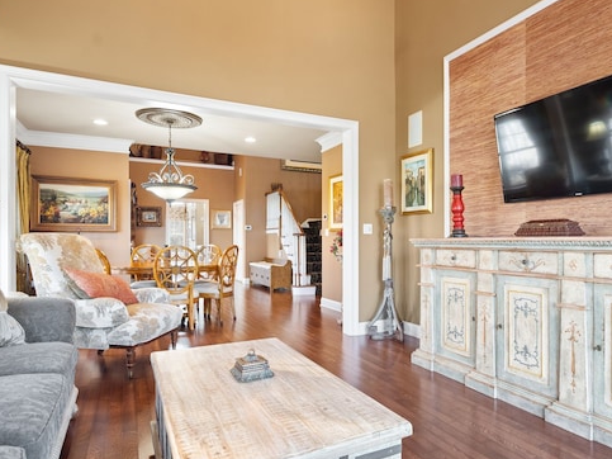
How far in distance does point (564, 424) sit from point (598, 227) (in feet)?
4.26

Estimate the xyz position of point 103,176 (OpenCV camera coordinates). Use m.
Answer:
(-3.65, -0.95, 7.39)

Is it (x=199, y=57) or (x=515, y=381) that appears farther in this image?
(x=199, y=57)

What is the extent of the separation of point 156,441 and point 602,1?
150 inches

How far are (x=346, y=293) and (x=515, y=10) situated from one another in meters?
3.14

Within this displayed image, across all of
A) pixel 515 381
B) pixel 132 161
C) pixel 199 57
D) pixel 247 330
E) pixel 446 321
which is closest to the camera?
pixel 515 381

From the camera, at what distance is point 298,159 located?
30.4 ft

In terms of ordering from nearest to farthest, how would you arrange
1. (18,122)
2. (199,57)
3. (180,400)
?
1. (180,400)
2. (199,57)
3. (18,122)

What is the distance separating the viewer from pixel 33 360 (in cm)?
183

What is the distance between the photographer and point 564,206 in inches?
108

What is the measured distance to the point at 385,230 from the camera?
433cm

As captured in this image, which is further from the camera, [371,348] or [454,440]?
[371,348]

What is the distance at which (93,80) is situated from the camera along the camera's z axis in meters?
3.44

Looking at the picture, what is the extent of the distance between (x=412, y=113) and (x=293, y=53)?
4.75ft

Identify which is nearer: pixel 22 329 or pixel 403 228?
pixel 22 329

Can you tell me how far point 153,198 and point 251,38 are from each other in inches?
302

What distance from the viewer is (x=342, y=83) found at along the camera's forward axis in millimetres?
4432

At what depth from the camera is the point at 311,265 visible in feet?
27.5

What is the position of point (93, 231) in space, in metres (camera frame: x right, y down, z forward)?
(-3.84, 0.04, 7.42)

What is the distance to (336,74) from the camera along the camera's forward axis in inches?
173

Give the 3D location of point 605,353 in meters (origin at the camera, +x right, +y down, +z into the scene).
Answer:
(1.59, 0.66, 1.97)

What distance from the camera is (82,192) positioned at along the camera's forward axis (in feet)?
23.8

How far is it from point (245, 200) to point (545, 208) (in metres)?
7.83
